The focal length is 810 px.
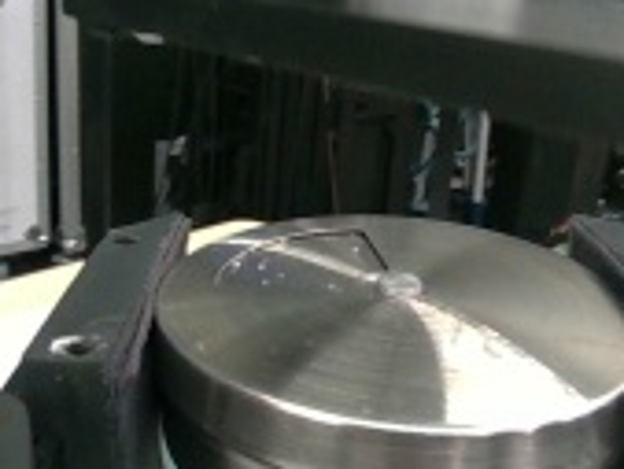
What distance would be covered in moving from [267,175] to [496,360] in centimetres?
138.3

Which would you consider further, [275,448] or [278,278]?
[278,278]

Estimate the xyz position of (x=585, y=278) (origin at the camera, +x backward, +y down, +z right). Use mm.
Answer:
(-93, 5, 32)

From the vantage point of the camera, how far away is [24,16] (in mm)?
1756

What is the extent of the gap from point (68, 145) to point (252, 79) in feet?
1.555

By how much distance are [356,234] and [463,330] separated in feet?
0.097

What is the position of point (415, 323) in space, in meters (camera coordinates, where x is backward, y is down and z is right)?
(-0.082, 0.009, 0.010)

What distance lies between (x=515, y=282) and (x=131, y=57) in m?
1.945

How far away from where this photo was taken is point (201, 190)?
205.2cm

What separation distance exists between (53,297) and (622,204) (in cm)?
259.6

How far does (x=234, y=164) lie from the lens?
6.634 ft

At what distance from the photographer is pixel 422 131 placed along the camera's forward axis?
2179 millimetres

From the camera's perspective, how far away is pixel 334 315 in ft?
0.271

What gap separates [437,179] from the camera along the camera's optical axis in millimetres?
2239

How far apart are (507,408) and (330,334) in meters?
0.019

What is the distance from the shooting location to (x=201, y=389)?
0.239ft

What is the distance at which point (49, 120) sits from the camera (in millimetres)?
1867

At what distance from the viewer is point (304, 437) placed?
0.067 metres

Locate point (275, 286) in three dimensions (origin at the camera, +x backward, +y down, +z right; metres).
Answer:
(-0.088, 0.006, -0.004)
